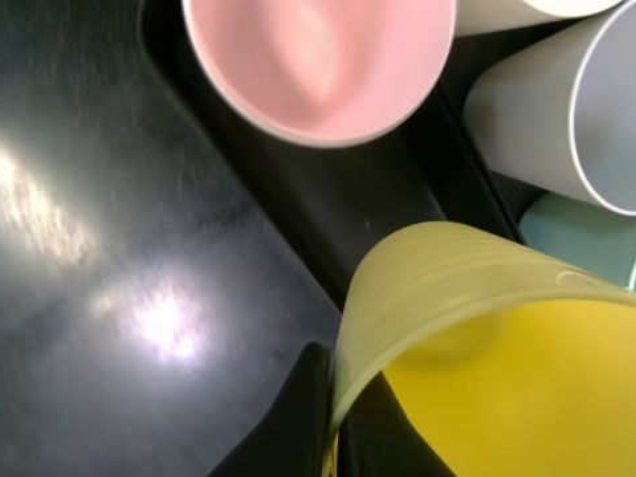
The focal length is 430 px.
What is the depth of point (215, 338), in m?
0.22
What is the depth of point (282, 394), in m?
0.08
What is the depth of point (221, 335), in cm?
21.9
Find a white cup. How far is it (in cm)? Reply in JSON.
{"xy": [600, 114], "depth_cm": 18.9}
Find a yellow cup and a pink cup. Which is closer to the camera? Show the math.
Yellow cup: at (558, 378), depth ≈ 12.3 cm
Pink cup: at (323, 66), depth ≈ 19.9 cm
Compare the depths: 12.3 < 19.9
Closer to the camera: yellow cup
